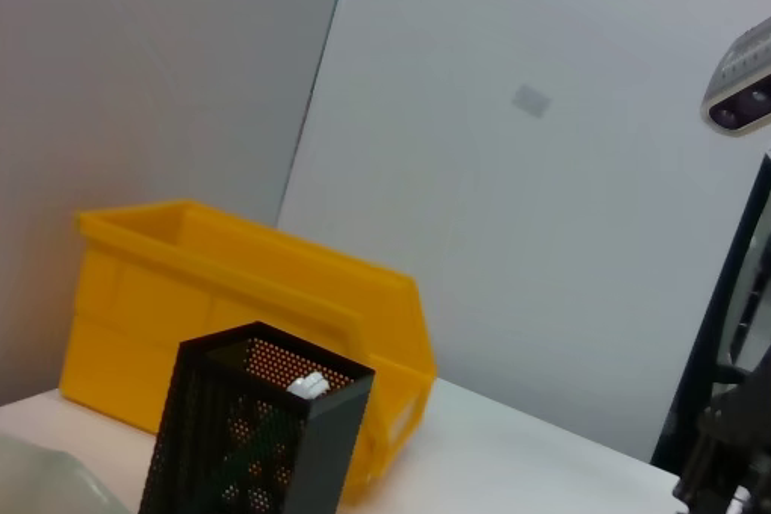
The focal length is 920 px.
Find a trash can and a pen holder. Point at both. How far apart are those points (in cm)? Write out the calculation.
Trash can: pixel (127, 321), depth ≈ 54.9 cm
Pen holder: pixel (250, 484), depth ≈ 40.6 cm
Difference across the image ≈ 10.8 cm
Depth difference = 54.9 - 40.6 = 14.3 cm
Distance = √(difference across the image² + depth difference²) = √(10.8² + 14.3²) = 17.9 cm
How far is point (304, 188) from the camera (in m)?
0.878
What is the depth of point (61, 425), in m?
0.544
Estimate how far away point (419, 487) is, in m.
0.599
